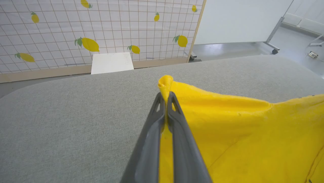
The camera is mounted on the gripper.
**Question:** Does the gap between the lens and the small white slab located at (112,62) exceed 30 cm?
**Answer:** yes

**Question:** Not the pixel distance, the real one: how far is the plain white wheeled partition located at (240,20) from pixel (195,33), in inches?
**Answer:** It's about 24.3 in.

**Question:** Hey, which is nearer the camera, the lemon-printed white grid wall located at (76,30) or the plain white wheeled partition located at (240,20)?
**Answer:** The lemon-printed white grid wall, I think.

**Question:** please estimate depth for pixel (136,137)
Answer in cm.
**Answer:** About 20.6 cm from the camera.

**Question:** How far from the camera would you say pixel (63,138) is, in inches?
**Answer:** About 7.7 in.

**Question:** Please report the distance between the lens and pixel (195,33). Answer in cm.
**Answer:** Close to 86.2 cm.

